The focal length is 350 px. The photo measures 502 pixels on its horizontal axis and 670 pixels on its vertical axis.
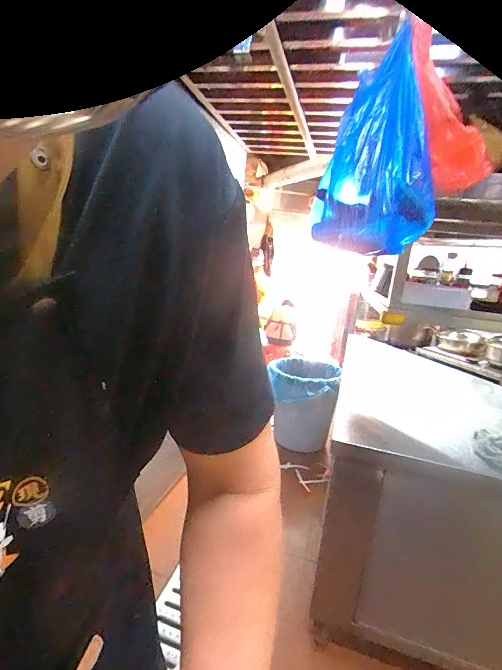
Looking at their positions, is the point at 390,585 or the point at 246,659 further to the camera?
the point at 390,585

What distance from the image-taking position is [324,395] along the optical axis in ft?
7.32

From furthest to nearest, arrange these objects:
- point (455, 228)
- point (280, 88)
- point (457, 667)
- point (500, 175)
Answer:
point (455, 228) > point (280, 88) > point (457, 667) > point (500, 175)

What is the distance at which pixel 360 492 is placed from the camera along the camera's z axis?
1095 millimetres

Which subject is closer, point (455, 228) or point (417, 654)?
point (417, 654)

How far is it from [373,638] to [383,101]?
1.46 m

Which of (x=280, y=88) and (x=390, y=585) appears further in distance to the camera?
(x=280, y=88)

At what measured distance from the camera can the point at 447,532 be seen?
37.24 inches

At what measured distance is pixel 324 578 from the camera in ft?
3.85

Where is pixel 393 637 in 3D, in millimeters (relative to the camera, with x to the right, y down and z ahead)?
(424, 900, 1030)

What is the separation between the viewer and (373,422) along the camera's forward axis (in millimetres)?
1221

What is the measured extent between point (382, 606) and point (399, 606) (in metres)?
0.05

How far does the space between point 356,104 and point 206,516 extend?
82.6cm

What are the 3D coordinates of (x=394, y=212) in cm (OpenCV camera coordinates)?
(27.4, -23.4, 66.2)

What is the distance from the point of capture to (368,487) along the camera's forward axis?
3.512 feet

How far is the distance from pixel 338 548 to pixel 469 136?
1.21m

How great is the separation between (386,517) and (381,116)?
106.2 cm

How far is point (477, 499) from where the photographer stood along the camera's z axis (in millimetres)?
899

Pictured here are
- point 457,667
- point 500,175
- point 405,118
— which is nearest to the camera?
point 405,118

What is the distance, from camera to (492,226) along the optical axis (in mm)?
1172

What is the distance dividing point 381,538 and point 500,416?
1.73 m

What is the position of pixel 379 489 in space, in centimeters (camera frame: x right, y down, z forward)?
(38.8, 46.8, 104.6)

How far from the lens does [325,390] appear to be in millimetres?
2221
